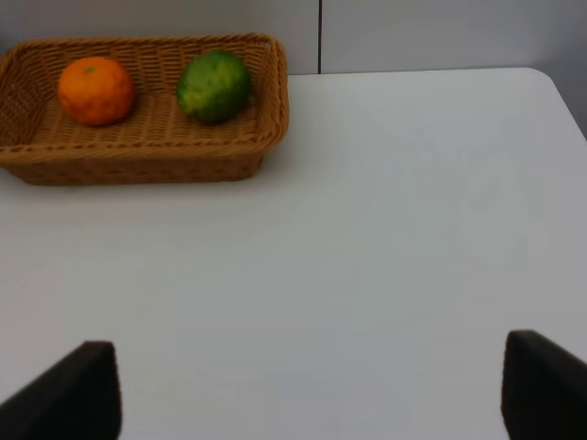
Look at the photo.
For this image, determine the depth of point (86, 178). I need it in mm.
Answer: ~534 millimetres
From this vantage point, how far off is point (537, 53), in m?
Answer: ~0.684 metres
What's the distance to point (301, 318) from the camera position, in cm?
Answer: ~43.9 centimetres
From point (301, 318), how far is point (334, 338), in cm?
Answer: ~3.1 centimetres
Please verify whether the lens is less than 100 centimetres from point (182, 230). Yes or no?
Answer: yes
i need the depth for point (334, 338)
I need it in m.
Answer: ~0.426 metres
